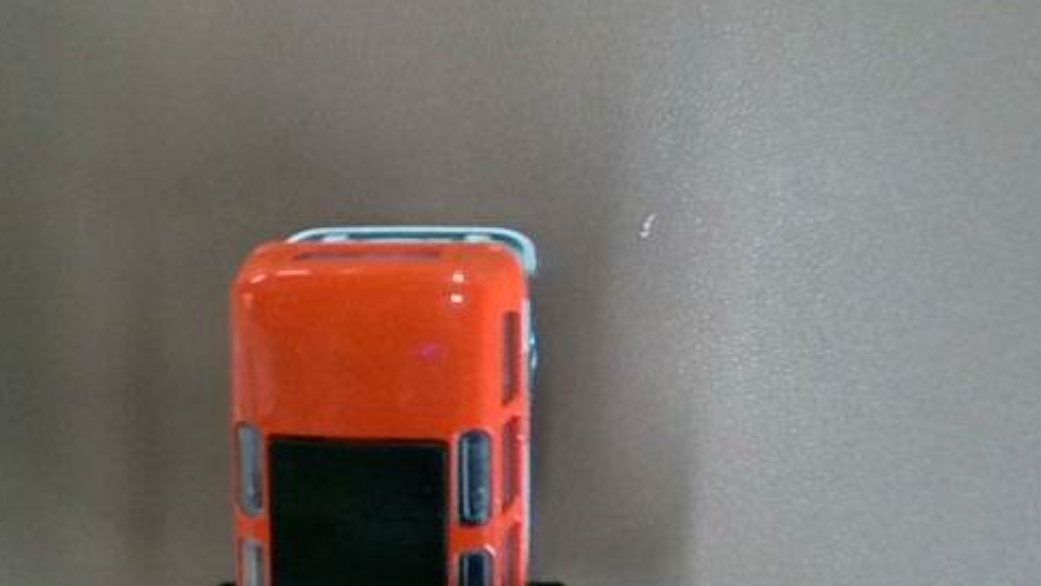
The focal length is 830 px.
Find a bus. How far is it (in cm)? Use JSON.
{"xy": [380, 342], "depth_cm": 12.5}
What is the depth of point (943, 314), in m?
0.16
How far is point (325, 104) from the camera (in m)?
0.17
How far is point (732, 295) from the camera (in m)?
0.16
